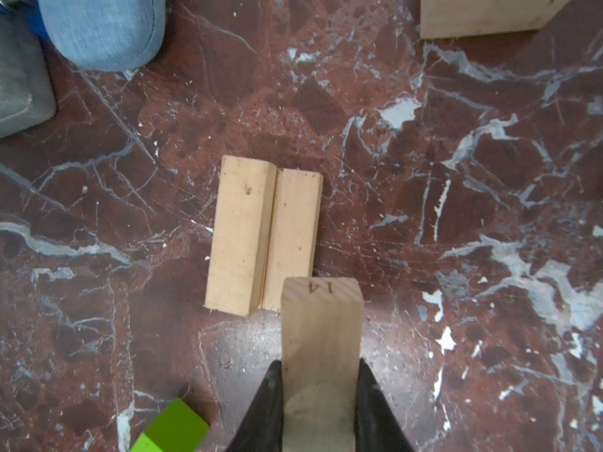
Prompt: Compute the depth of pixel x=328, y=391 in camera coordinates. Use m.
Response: approximately 0.080 m

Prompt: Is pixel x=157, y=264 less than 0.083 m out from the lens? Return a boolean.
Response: false

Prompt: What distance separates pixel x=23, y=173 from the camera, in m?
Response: approximately 0.193 m

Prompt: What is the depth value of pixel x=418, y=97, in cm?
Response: approximately 13.9 cm

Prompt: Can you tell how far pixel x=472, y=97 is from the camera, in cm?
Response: approximately 13.4 cm

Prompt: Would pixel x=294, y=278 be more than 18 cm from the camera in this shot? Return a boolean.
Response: false

